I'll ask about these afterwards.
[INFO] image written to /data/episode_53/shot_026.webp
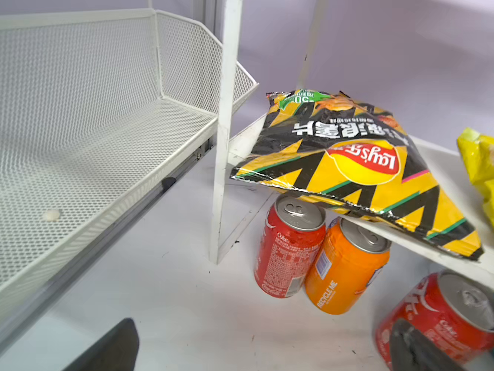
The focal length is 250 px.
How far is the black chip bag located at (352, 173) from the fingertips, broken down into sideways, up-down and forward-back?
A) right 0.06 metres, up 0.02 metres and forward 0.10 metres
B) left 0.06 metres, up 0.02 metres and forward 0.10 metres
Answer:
A
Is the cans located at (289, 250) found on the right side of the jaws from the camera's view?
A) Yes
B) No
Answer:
A
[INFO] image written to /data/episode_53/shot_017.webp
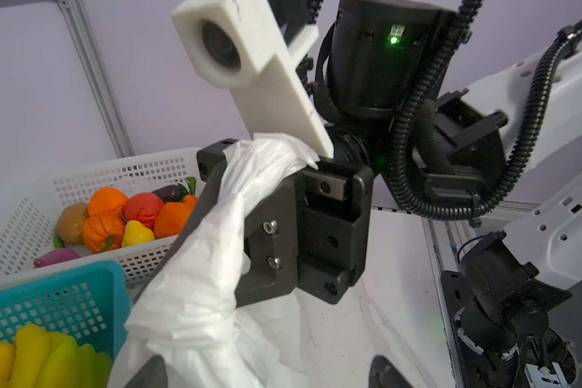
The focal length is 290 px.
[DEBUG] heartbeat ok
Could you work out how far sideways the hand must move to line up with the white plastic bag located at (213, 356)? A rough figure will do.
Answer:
left 0.02 metres
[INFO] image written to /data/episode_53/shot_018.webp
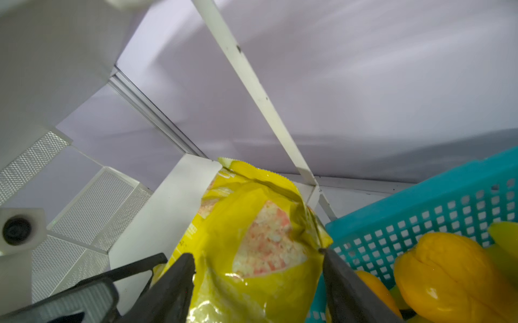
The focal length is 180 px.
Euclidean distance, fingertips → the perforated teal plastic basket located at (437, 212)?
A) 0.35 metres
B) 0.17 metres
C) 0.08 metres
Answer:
B
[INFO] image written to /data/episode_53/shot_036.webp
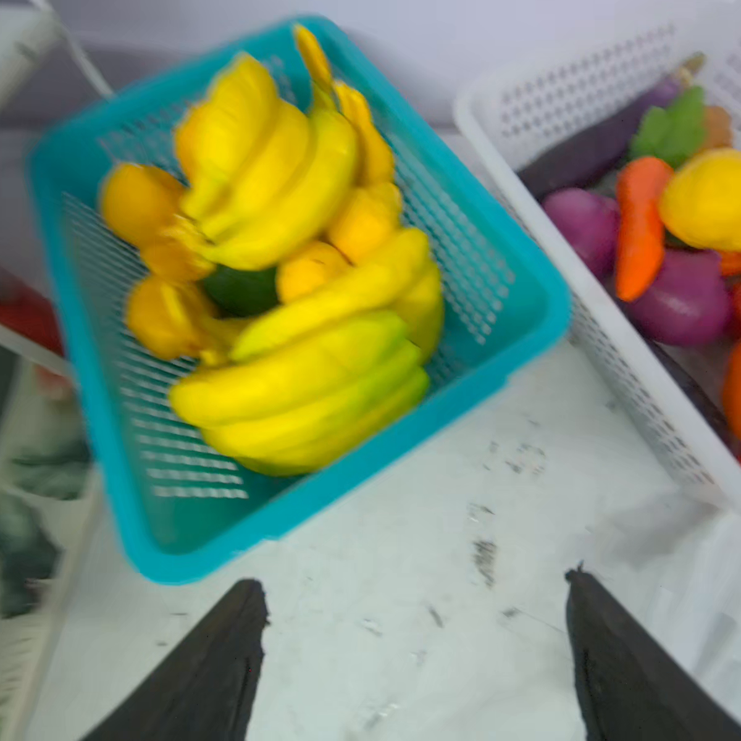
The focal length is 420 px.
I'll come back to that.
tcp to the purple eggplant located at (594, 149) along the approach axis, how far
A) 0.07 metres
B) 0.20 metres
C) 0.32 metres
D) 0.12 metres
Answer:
C
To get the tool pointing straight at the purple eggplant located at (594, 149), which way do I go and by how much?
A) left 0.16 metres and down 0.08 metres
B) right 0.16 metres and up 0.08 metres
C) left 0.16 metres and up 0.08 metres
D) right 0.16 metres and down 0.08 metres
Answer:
B
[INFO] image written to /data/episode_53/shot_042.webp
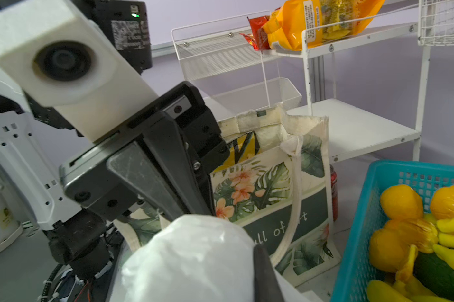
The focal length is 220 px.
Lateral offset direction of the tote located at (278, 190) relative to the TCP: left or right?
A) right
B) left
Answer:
A
